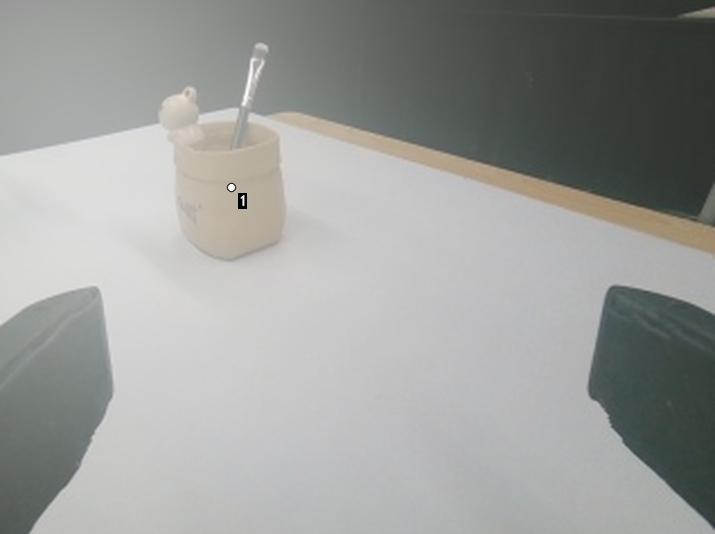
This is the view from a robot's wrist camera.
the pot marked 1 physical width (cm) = 7.2
